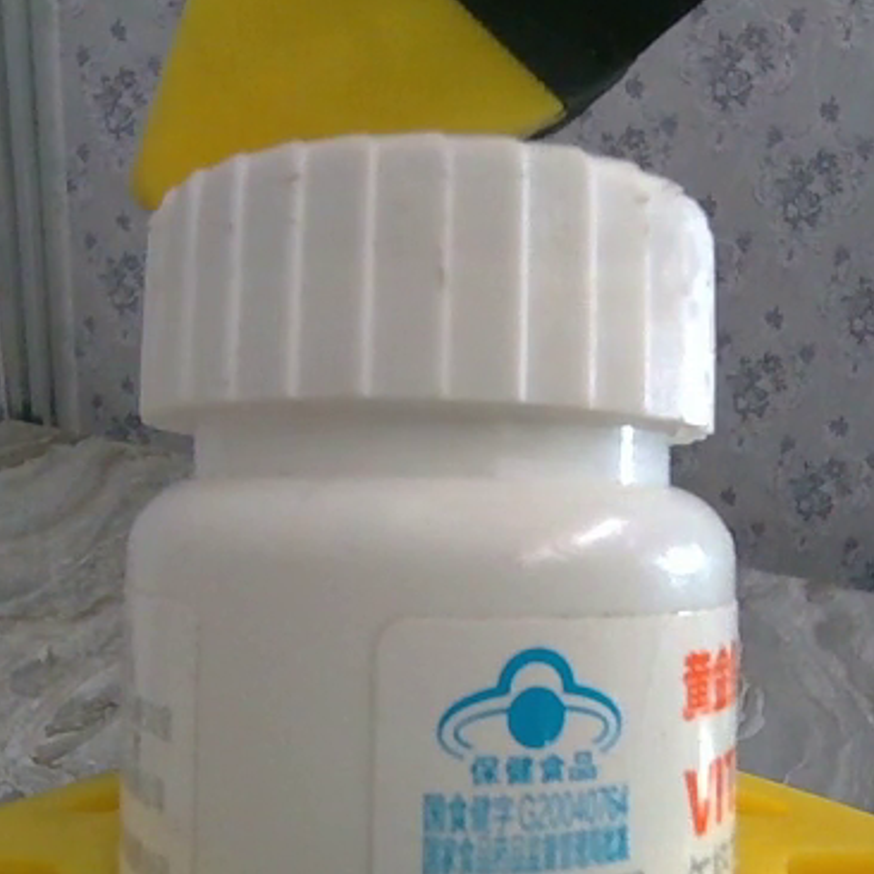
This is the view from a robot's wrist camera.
How long is the white ribbed cap located at (357, 268) physically? A rough figure will do. About 4 centimeters, I think.
Q: distance between the white ribbed cap located at (357, 268) and the white bottle located at (431, 762)? A rough figure will do. Straight line: 3 centimeters.
